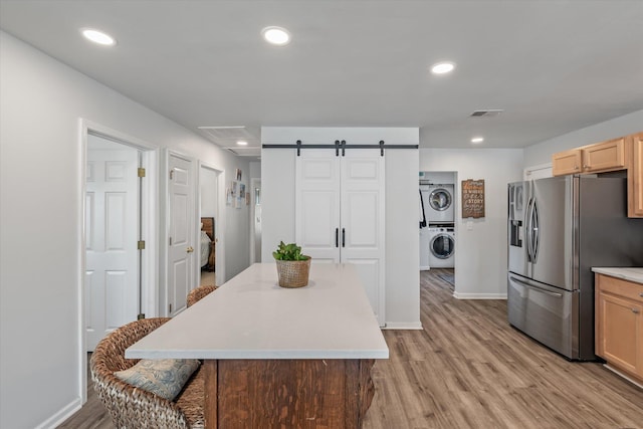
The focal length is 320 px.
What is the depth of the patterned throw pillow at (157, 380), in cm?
112.7
